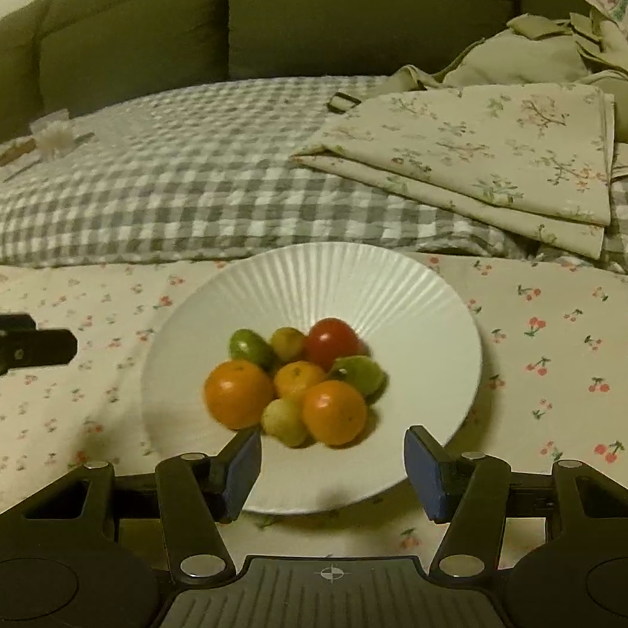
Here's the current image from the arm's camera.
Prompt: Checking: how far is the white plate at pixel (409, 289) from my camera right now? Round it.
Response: About 30 centimetres.

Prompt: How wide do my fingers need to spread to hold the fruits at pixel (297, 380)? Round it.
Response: About 11 centimetres.

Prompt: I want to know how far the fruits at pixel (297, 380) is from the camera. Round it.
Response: About 25 centimetres.

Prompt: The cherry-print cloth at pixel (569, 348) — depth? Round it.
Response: About 26 centimetres.

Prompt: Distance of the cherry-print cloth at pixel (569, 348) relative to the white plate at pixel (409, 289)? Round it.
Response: About 12 centimetres.

